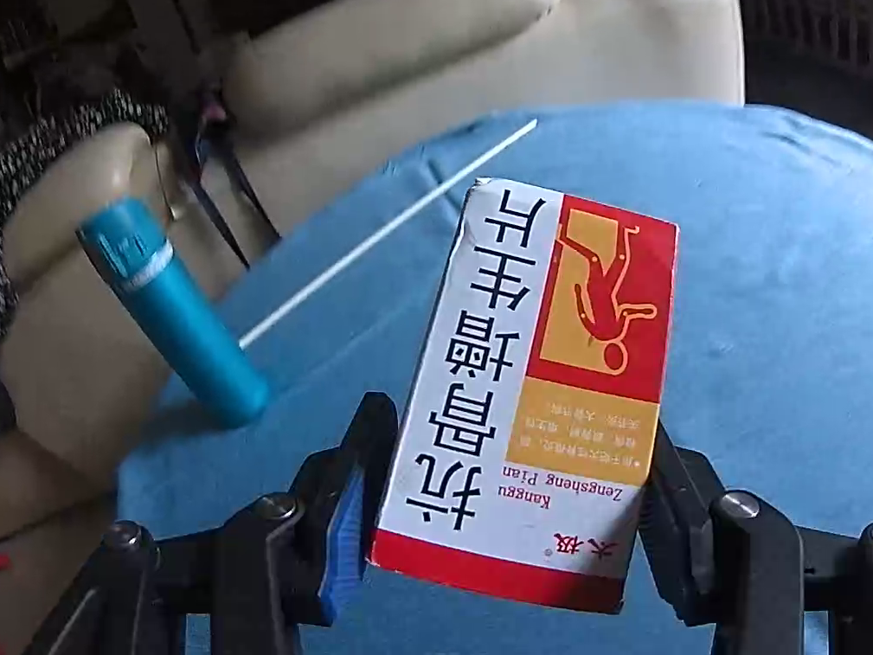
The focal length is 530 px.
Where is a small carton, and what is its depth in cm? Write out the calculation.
Position in the image: (527, 433)
Endpoints: (417, 368), (656, 425)
Size in the image = √((656 - 417)² + (425 - 368)²) = 246 px
Actual size ≈ 4.6 cm
Distance from the camera = focal length · actual size / size in the image = 530 · 4.6 / 246 = 9.9 cm
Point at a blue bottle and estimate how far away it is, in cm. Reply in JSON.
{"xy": [128, 247], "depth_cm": 31.5}
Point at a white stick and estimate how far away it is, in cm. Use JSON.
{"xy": [354, 254], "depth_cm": 58.8}
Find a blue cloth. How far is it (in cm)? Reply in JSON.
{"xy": [844, 301], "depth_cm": 34.2}
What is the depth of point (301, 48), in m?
0.641
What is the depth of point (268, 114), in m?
0.665
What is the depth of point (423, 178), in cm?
69.8
